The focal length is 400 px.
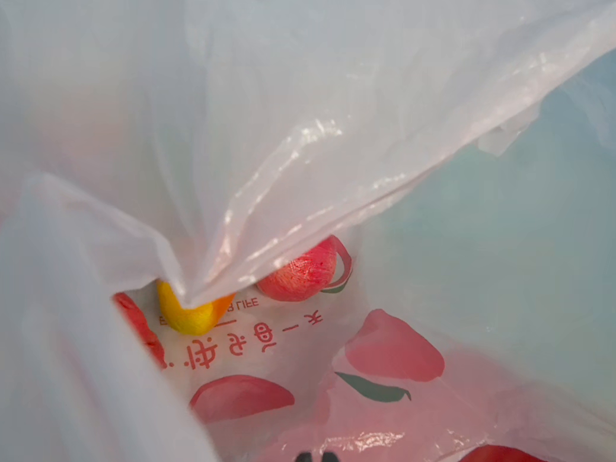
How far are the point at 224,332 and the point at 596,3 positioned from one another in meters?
0.238

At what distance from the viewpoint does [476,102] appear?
8.2cm

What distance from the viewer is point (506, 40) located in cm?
8.6

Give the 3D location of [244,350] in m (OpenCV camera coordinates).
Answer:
(-0.040, 0.073, 0.261)

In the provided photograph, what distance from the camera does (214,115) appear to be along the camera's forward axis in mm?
81

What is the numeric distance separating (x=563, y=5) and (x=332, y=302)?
236mm

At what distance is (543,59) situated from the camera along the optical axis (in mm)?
84

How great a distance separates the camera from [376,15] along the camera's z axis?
9.1 cm

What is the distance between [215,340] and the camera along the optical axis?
25.8 cm

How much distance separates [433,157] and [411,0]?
38 millimetres

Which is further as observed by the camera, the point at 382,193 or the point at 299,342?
the point at 299,342

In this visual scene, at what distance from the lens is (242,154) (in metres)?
0.075

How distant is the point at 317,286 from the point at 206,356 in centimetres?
8.2

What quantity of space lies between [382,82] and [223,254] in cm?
4.7

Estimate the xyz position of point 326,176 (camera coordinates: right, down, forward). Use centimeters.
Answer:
(0.4, -0.9, 7.3)

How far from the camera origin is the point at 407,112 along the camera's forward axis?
0.265 ft

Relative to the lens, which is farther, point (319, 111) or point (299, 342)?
point (299, 342)

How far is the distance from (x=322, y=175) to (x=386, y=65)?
2.9 cm

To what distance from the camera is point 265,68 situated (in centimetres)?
8.5

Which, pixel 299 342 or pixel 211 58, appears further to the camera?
pixel 299 342

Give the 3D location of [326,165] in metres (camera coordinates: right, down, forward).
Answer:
(0.004, -0.011, 0.075)
